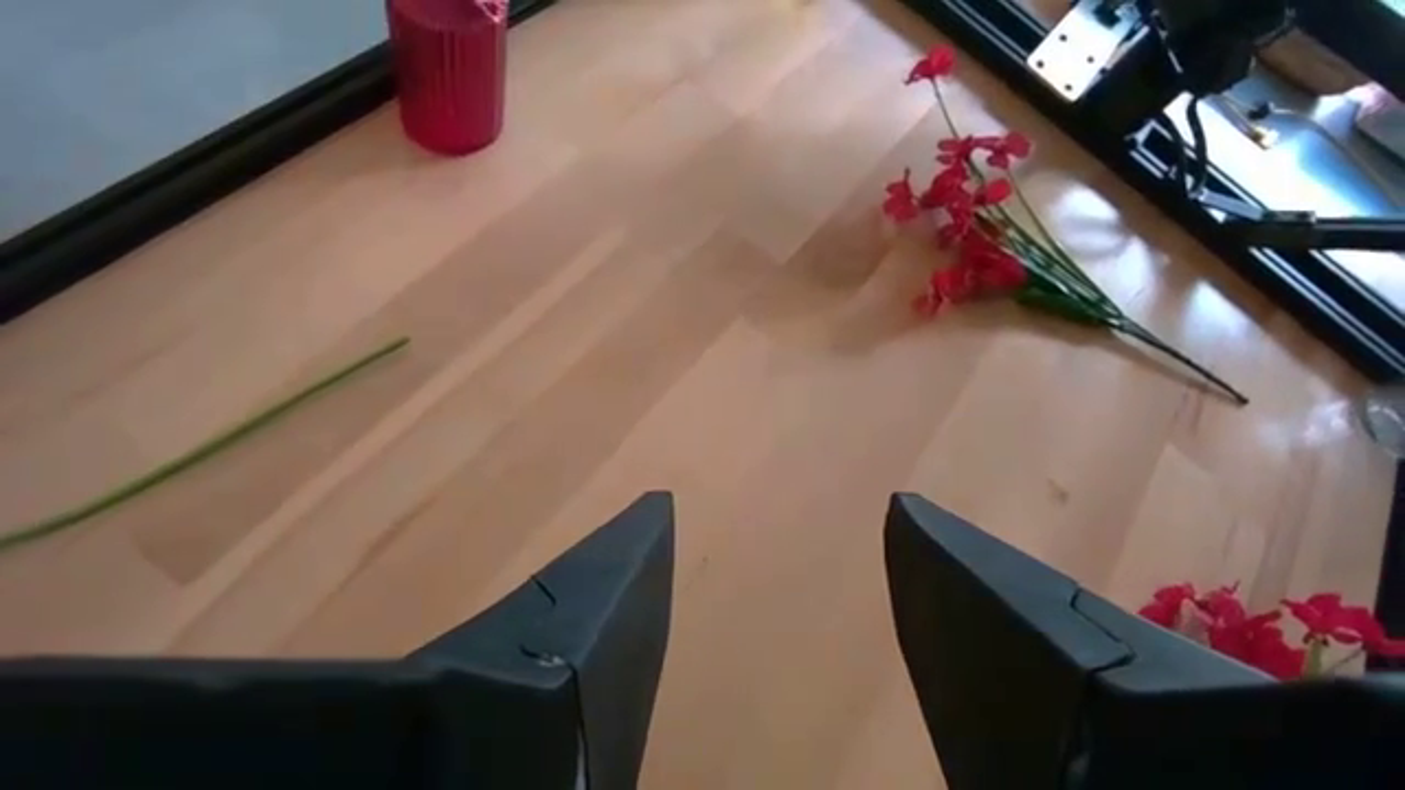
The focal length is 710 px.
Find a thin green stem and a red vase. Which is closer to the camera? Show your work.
Thin green stem: pixel (203, 450), depth ≈ 31.8 cm
Red vase: pixel (444, 69), depth ≈ 36.6 cm
Depths: 31.8 < 36.6
Answer: thin green stem
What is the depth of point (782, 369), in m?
0.42
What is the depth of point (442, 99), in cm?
38.1
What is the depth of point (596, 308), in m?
0.40
